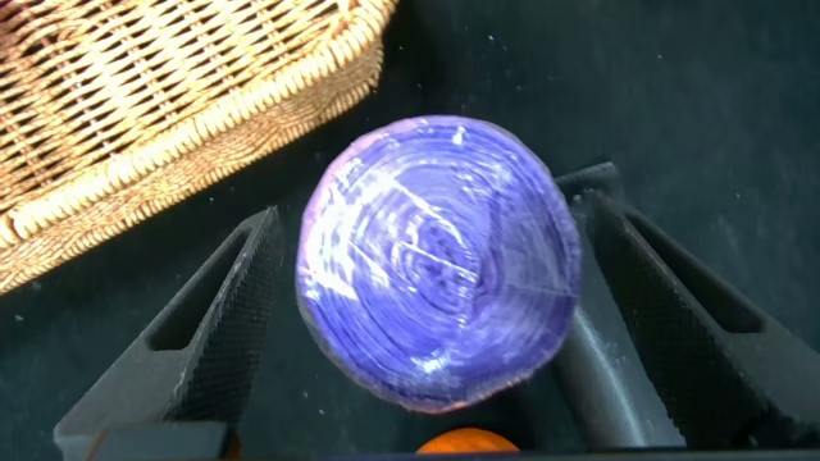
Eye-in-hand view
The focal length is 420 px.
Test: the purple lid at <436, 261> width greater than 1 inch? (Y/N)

Y

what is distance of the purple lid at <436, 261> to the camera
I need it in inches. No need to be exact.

approx. 3 inches

